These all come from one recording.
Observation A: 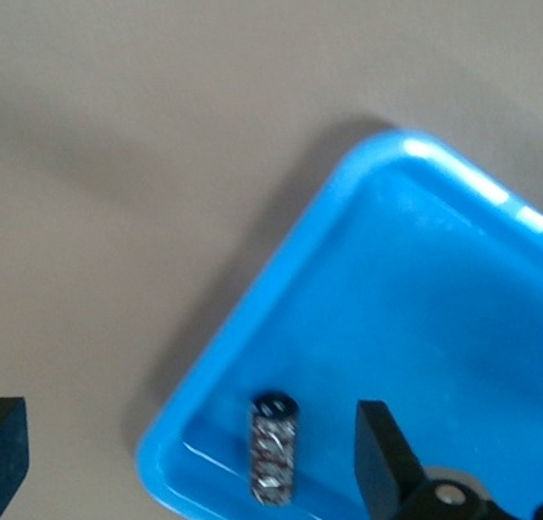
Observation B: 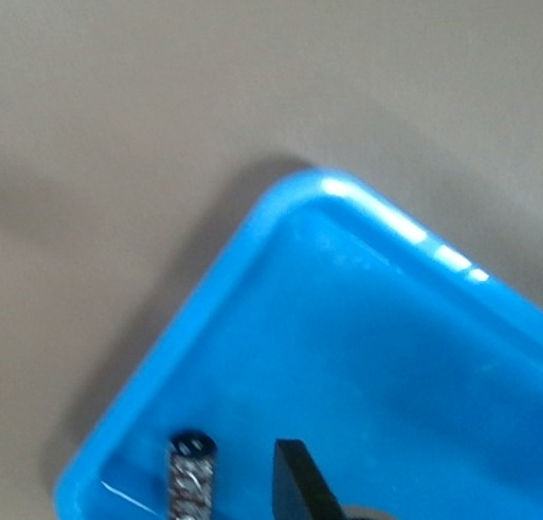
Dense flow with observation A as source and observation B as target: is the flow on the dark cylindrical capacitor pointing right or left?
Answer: left
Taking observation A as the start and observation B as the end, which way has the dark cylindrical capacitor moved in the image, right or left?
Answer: left
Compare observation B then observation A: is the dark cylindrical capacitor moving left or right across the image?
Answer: right
